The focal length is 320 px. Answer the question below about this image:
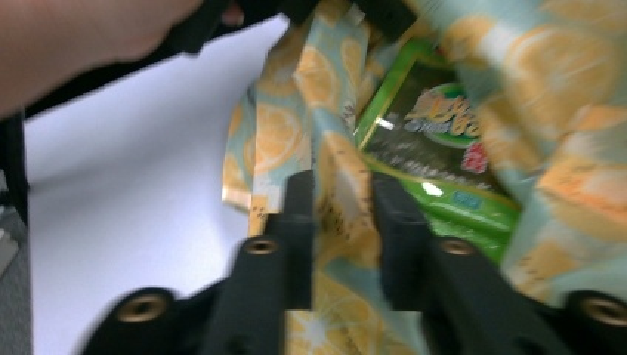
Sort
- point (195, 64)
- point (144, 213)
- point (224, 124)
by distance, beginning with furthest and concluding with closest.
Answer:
point (195, 64) > point (224, 124) > point (144, 213)

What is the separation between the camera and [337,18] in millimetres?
175

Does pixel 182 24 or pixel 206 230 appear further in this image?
pixel 206 230

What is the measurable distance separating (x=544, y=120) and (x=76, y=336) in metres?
0.26

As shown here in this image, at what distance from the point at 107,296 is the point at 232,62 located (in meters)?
0.20

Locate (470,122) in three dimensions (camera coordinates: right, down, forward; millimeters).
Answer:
(90, -31, 183)

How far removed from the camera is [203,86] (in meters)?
0.26

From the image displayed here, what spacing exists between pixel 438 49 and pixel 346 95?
93 millimetres

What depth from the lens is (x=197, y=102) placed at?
25.0 centimetres

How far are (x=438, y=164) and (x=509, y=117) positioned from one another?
0.04m

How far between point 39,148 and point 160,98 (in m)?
0.10

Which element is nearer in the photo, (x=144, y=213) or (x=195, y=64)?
(x=144, y=213)

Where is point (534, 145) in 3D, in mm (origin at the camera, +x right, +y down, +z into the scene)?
(109, -15, 156)

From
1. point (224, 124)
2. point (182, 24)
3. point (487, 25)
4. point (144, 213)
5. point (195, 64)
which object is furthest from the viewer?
point (195, 64)

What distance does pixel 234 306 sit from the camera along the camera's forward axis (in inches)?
2.03

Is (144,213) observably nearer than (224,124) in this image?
Yes

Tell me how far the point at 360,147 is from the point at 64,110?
253mm

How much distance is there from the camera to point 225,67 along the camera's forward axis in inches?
10.62

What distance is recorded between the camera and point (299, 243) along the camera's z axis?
0.07m

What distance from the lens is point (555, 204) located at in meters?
0.13

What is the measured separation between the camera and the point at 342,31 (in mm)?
175

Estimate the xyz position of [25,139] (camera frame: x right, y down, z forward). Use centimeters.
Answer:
(-22.7, -2.9, 25.2)

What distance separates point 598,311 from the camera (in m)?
0.06
